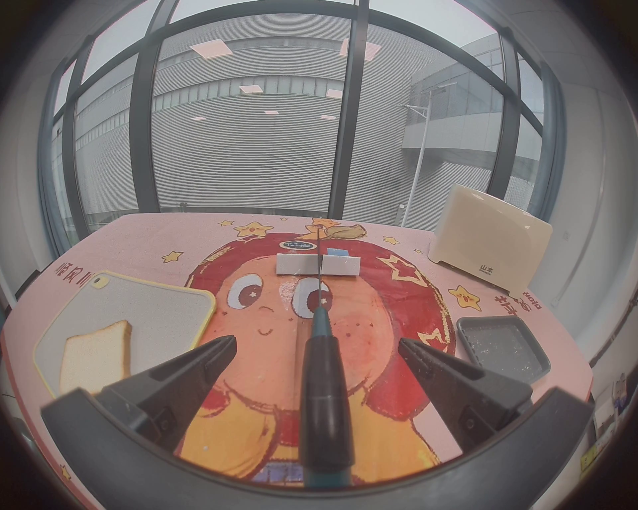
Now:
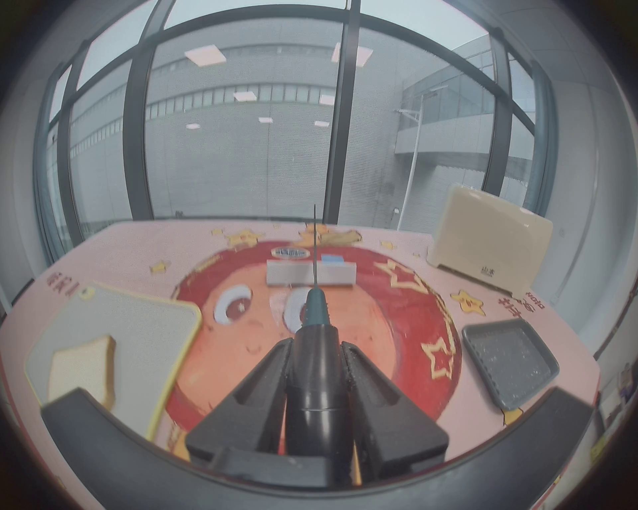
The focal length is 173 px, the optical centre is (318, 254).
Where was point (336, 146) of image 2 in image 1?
[342, 141]
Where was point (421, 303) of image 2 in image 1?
[420, 296]
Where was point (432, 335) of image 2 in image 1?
[429, 325]
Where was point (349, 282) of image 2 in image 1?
[353, 274]
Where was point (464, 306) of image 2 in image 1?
[461, 301]
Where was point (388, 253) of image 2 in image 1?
[391, 248]
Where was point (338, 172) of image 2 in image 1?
[344, 166]
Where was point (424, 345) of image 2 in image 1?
[420, 334]
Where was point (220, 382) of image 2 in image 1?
[235, 361]
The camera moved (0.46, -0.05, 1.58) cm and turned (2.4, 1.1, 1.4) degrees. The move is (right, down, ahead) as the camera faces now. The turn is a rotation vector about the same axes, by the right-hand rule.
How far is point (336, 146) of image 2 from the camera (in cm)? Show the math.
Match in image 1: (342, 141)
Lens distortion: too large to triangulate
Depth ≈ 87.5 cm
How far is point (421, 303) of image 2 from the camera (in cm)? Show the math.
Match in image 1: (420, 296)
Lens distortion: too large to triangulate
Depth ≈ 21.0 cm
